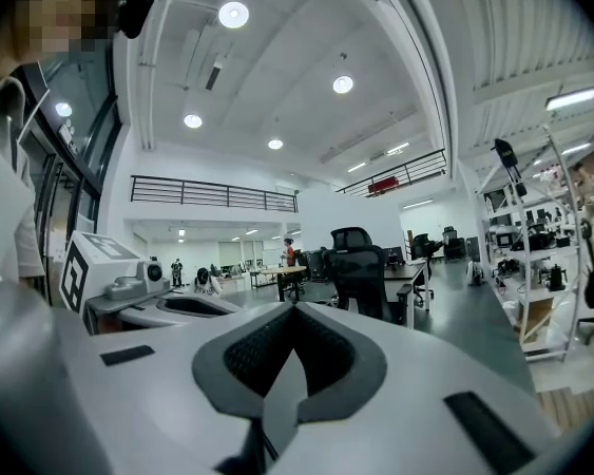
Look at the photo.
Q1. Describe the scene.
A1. This is a wide, fisheye view of a bright, high-ceilinged workspace with white walls and an upper level behind black railings. Office chairs and desks stand in the middle, with cluttered white shelving on the right. A grey device with dark-rimmed parts fills the foreground, and part of a person shows at the left edge.

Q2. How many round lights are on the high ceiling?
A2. There are four round lights on the high ceiling.

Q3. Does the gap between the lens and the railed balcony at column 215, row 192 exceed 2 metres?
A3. yes

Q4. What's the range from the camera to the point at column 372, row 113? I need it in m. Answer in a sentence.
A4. That's 4.90 metres.

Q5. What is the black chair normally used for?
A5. Sitting at a desk.

